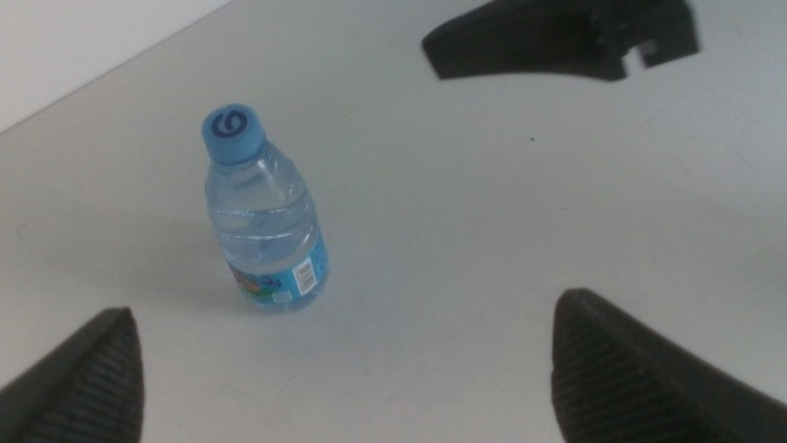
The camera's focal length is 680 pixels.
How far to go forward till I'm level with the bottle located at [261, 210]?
Around 9.6 in to go.
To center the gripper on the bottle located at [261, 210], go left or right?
For the bottle located at [261, 210], it's left.
